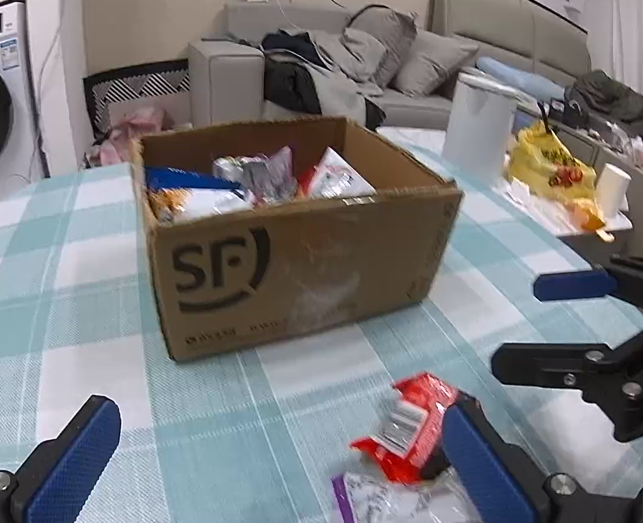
1. Out of the yellow bag @ (551,165) and the sofa @ (419,111), which is closer in? Use a full sentence.
In the comparison between the yellow bag @ (551,165) and the sofa @ (419,111), the closer to the camera is the yellow bag.
2. Relative to the open cardboard box @ (304,265), how far back does the white cylindrical appliance @ (478,130) sit? Use a full sentence.
Depth-wise, the white cylindrical appliance @ (478,130) exceeds the open cardboard box @ (304,265) by 20.1 inches.
3. Along the viewing direction, how far away is point (376,444)? Use a full sentence.
Point (376,444) has a depth from the camera of 7.5 inches.
4. Say the depth of the red snack packet @ (408,427). Use a full sentence.
The distance from the camera to the red snack packet @ (408,427) is 7.5 inches.
5. From the camera, how far is point (194,112)? Use a full sentence.
The estimated depth of point (194,112) from the camera is 60.9 inches.
6. Could you check if point (427,51) is closer to the camera than 120 inches? Return a boolean.
True
